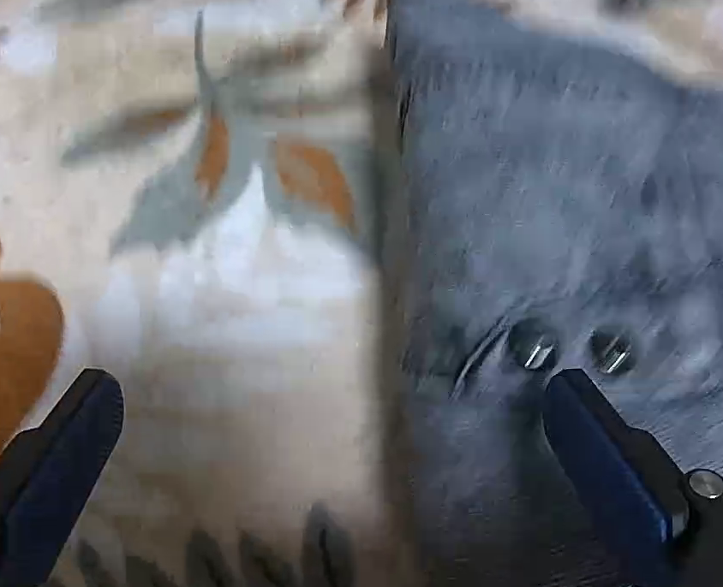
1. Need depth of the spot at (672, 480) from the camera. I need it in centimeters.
7.2
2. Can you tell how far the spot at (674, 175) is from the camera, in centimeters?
15.0
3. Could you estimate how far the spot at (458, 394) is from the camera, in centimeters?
12.8
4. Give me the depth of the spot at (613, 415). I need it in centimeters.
9.2
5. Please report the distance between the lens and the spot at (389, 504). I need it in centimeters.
14.5
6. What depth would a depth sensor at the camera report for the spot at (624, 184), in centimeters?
14.7
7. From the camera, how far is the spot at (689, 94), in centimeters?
17.9
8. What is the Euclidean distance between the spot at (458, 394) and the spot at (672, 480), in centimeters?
6.3
